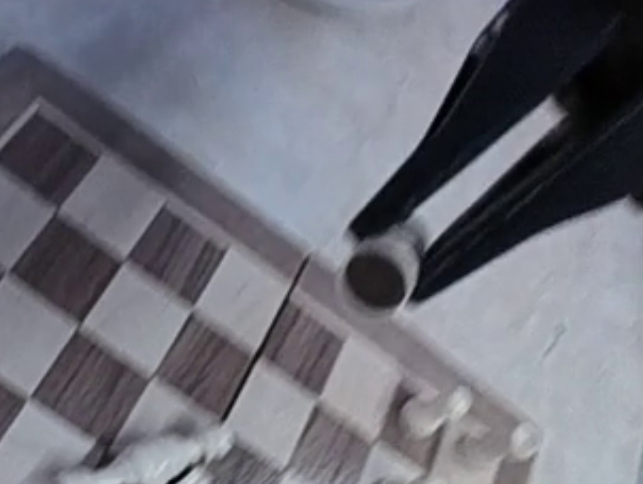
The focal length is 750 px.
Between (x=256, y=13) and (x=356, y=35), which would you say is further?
(x=356, y=35)

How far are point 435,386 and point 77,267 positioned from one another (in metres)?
0.156

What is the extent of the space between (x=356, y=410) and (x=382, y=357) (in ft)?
0.090

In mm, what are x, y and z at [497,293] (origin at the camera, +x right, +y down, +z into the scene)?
(94, 27, 396)

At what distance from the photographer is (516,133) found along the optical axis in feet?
1.537

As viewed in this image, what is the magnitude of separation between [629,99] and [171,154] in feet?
0.593

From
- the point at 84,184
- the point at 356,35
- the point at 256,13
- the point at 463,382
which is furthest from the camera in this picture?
the point at 356,35

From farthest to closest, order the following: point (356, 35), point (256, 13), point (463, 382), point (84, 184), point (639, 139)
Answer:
point (356, 35), point (256, 13), point (463, 382), point (84, 184), point (639, 139)

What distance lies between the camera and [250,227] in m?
0.293

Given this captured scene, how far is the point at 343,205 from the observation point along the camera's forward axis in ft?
1.185

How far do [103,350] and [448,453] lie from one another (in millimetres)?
149

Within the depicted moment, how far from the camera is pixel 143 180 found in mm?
275

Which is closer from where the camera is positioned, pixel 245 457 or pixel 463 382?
pixel 245 457

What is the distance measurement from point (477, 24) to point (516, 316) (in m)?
0.218

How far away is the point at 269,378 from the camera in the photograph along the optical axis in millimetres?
269

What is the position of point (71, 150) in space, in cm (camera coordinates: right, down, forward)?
(-9.1, -3.4, 26.4)

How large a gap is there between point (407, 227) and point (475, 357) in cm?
21.6

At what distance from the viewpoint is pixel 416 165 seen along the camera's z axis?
16.6 centimetres

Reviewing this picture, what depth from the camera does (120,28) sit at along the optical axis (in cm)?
33.2

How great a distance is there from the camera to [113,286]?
25.1cm

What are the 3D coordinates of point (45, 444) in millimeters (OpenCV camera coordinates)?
(-83, 64, 216)

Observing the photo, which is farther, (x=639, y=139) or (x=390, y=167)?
(x=390, y=167)

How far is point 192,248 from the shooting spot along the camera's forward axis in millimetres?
275
